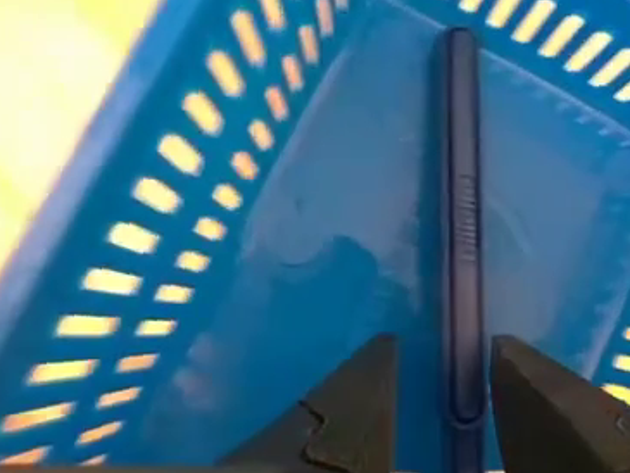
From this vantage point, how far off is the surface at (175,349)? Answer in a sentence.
From the viewpoint of this photo, the surface at (175,349) is 116 mm away.
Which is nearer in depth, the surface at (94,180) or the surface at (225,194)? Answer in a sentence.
Between the surface at (225,194) and the surface at (94,180), the nearer to the camera turns out to be the surface at (94,180).
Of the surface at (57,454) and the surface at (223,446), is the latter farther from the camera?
yes
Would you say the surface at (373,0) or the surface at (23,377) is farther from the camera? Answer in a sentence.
Of the surface at (373,0) and the surface at (23,377), the more remote from the camera is the surface at (373,0).
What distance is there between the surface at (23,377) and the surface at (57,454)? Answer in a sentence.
The distance from the surface at (23,377) to the surface at (57,454) is 24 mm.
